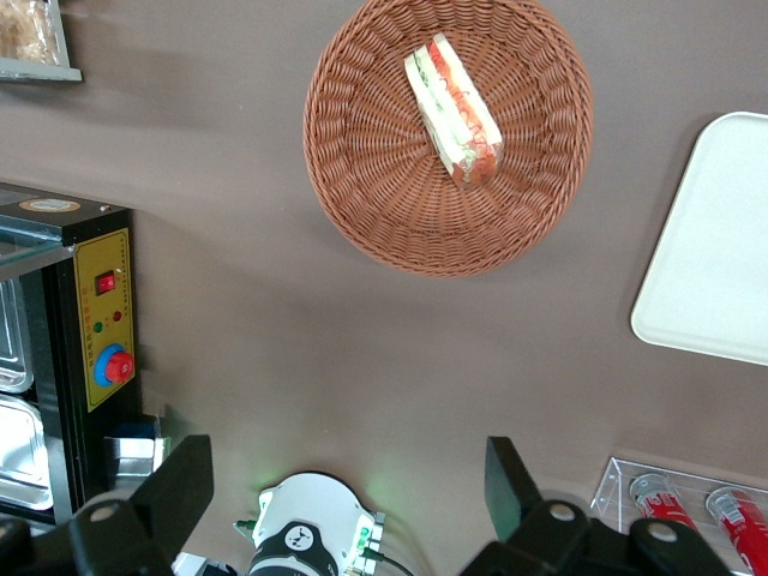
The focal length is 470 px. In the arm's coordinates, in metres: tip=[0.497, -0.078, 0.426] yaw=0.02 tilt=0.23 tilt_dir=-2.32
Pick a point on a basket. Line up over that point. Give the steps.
Basket: at (360, 192)
Spot straight below the gripper: (430, 226)
Gap right in the picture ≈ -0.082 m
Gap up in the picture ≈ 0.039 m
Picture right, in the arm's axes = (cos(yaw), sin(yaw)) = (cos(0.02), sin(0.02)) = (1.000, 0.020)
Picture up, in the arm's axes = (-sin(yaw), cos(yaw)) = (-0.020, 1.000)
Move = gap right × picture right + gap up × picture up = -0.082 × (1.000, 0.020) + 0.039 × (-0.020, 1.000) = (-0.083, 0.037) m
New position = tip + move = (0.497, -0.078) + (-0.083, 0.037) = (0.414, -0.041) m
Length of the move = √((-0.083)² + 0.037²) = 0.091 m
Lined up before moving (within 0.02 m)? 0.091 ≥ 0.02, so no
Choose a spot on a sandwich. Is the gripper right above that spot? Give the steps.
Sandwich: at (454, 111)
Spot straight below the gripper: (430, 226)
Gap right in the picture ≈ 0.024 m
Gap up in the picture ≈ 0.123 m
Picture right, in the arm's axes = (cos(yaw), sin(yaw)) = (cos(0.02), sin(0.02)) = (1.000, 0.020)
Picture up, in the arm's axes = (-sin(yaw), cos(yaw)) = (-0.020, 1.000)
Move = gap right × picture right + gap up × picture up = 0.024 × (1.000, 0.020) + 0.123 × (-0.020, 1.000) = (0.022, 0.123) m
New position = tip + move = (0.497, -0.078) + (0.022, 0.123) = (0.519, 0.045) m
Length of the move = √(0.022² + 0.123²) = 0.125 m
Lined up (within 0.02 m)? 0.125 ≥ 0.02, so no
